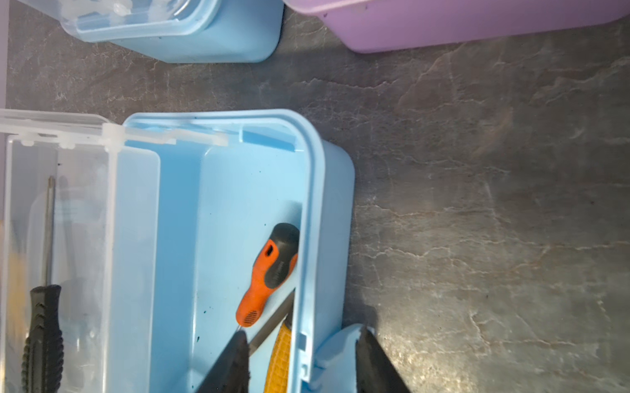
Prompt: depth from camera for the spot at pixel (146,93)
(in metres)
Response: About 0.277 m.

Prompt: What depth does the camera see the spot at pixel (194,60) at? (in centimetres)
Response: About 22.9 cm.

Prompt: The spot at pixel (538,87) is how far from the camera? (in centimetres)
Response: About 14.4 cm.

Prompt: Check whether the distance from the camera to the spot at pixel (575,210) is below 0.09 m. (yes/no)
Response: No.

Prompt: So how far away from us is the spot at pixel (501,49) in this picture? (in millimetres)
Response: About 149 mm.

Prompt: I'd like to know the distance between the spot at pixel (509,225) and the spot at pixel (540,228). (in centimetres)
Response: About 1.3 cm.

